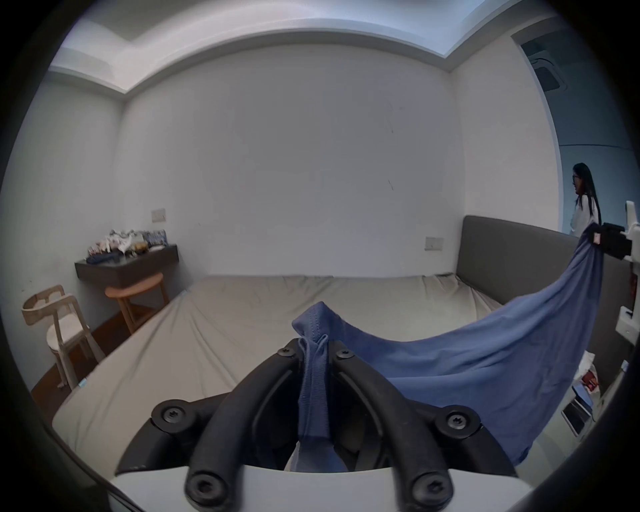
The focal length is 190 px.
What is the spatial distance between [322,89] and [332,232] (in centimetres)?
103.9

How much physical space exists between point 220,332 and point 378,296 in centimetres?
83.1

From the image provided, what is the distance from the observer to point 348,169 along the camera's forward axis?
114.2 cm

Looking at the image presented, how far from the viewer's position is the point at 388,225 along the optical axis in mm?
1240

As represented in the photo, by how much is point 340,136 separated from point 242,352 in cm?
130.1

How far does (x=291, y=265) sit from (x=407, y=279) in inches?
33.01

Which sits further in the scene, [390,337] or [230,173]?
[230,173]

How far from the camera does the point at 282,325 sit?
770 millimetres

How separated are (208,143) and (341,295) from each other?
138.0cm

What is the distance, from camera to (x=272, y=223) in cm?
122.0

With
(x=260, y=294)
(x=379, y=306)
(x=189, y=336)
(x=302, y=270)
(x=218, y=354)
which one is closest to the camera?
(x=218, y=354)

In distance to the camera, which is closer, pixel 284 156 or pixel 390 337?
pixel 390 337

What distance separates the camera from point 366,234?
1.254 m

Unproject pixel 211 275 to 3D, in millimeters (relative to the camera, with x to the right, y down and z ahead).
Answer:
(-822, 142, 1287)

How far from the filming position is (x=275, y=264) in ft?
4.238

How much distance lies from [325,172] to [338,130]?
0.312 meters

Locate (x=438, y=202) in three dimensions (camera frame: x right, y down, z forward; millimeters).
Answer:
(880, -404, 1199)

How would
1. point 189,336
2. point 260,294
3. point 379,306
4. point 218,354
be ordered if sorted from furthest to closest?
1. point 260,294
2. point 379,306
3. point 189,336
4. point 218,354

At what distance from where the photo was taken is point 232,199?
1166mm

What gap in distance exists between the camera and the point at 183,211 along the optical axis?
1.167m

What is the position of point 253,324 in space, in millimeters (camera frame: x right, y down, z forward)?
(-290, 295, 762)

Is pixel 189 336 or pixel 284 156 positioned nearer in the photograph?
pixel 189 336

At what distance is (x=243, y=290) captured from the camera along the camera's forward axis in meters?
1.082
